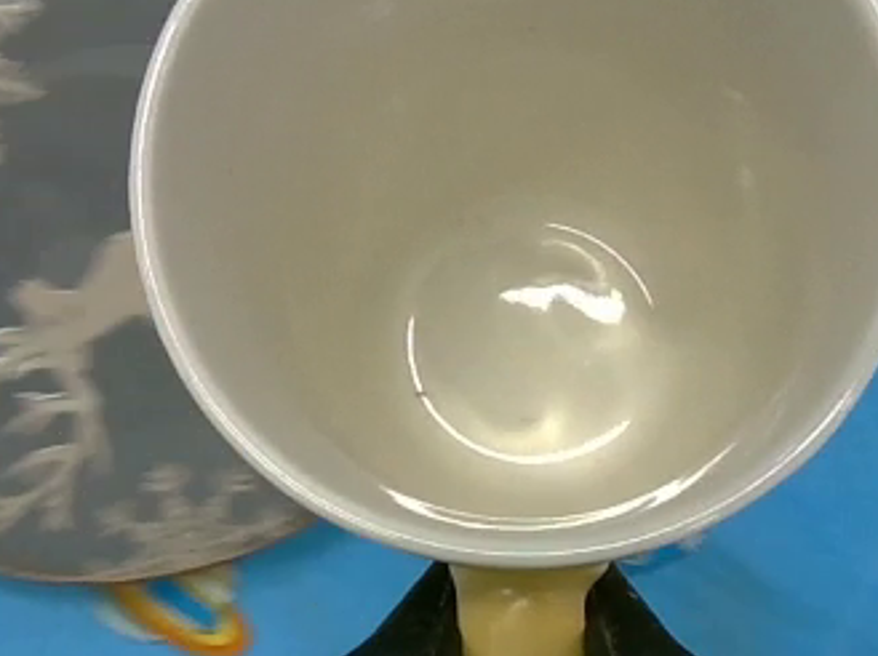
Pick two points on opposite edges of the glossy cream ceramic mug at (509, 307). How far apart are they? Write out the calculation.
Real size ≈ 7.5 cm
Endpoints: (144, 90), (788, 474)
Apparent size = √((788 - 144)² + (474 - 90)²) = 750 px
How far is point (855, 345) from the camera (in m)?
0.106
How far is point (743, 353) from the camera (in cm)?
13.3
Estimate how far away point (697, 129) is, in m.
0.133
